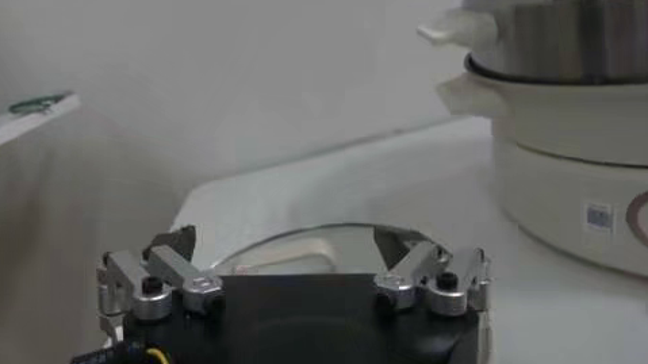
[request] Let me know the length of the handle @ column 464, row 29.
[reply] 5.9 centimetres.
[request] Checking: how far is the handle @ column 464, row 29 from my camera right now?
[reply] 33.4 centimetres.
